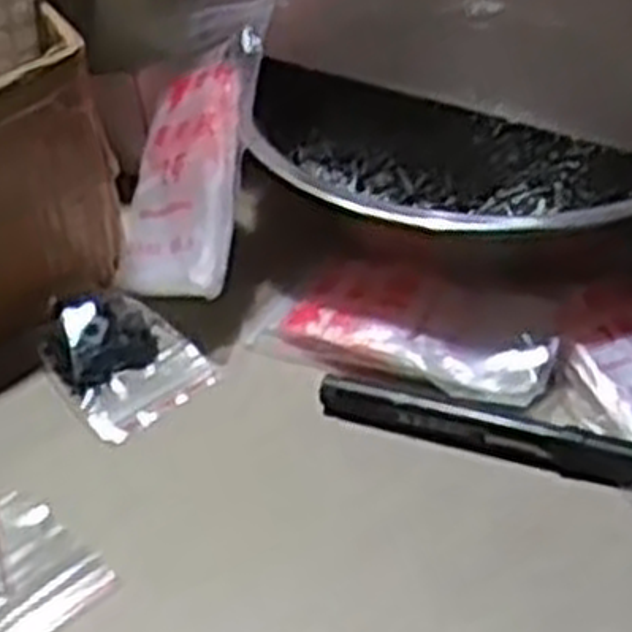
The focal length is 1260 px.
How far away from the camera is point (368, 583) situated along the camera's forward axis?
0.46m

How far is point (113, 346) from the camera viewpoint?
1.841ft

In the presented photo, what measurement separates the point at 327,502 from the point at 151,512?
6.8 centimetres

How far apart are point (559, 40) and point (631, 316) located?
122mm

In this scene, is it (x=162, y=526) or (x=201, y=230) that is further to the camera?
(x=201, y=230)

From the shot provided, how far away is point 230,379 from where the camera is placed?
0.55 metres

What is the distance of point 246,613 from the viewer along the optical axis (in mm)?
451

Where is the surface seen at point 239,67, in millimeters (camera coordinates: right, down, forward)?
(-35, -114, 580)

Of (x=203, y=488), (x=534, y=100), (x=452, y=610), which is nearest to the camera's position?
(x=452, y=610)

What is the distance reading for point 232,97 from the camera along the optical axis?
1.898 ft

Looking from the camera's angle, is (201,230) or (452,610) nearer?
(452,610)

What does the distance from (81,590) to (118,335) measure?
0.14 m

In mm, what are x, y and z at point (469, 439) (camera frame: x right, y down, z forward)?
(61, 49, 502)

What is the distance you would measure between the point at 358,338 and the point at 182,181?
113mm

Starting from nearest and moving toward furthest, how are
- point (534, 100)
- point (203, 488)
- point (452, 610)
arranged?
point (452, 610), point (203, 488), point (534, 100)

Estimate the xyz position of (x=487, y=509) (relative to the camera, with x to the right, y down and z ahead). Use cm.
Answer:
(6.5, 7.3, 47.5)

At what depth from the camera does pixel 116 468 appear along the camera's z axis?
1.667ft

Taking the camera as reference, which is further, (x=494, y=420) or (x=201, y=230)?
(x=201, y=230)

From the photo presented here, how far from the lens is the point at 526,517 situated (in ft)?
1.55

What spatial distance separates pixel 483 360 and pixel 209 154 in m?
0.16

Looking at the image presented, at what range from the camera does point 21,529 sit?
0.49 m

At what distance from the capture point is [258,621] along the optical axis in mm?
448

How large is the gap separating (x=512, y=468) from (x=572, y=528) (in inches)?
1.36
